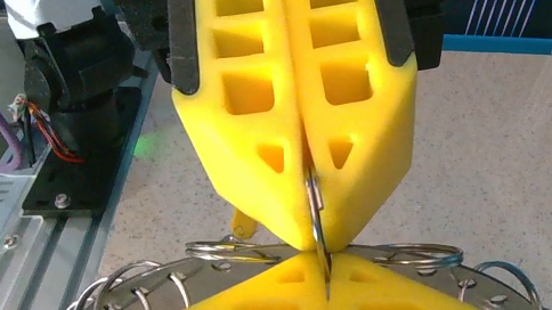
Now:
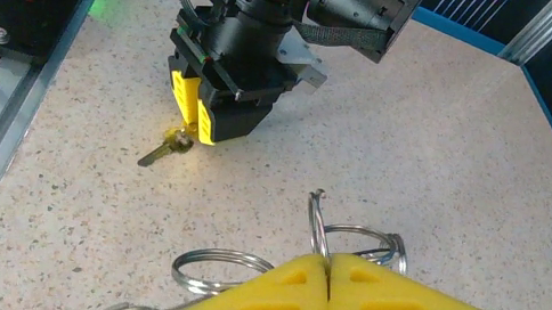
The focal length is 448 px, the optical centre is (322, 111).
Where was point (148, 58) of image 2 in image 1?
[191, 178]
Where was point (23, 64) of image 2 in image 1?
[85, 219]
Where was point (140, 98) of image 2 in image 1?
[190, 218]
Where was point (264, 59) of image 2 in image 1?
hidden
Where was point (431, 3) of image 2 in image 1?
[459, 28]
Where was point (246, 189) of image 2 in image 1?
hidden
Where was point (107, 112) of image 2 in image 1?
[162, 240]
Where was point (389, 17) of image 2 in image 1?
moved
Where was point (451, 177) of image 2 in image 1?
[526, 200]
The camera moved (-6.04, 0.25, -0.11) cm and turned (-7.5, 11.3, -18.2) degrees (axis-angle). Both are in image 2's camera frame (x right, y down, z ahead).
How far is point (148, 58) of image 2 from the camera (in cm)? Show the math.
Same point in image 1: (191, 178)
Lens distortion: small
Without the rotation = (191, 178) rotated by (7.5, -11.3, 18.2) degrees = (84, 60)
Parallax in x = 84 - 148 = -64 px
Pixels from centre = 84 - 322 = -238 px
Depth = (focal length * move right - pixels from centre * move ahead) / parallax = (448 * (-6.04) - (-238) * (-0.11)) / (-64) = (-2705.92 - 26.18) / (-64) = -2732.1 / (-64) = 42.7 cm
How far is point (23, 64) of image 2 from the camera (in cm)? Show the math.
Same point in image 1: (85, 219)
Lens distortion: small
Without the rotation = (85, 219) rotated by (7.5, -11.3, 18.2) degrees = (-54, 66)
Parallax in x = -54 - 23 = -77 px
Pixels from centre = -54 - 322 = -376 px
Depth = (focal length * move right - pixels from centre * move ahead) / parallax = (448 * (-6.04) - (-376) * (-0.11)) / (-77) = (-2705.92 - 41.36) / (-77) = -2747.28 / (-77) = 35.7 cm
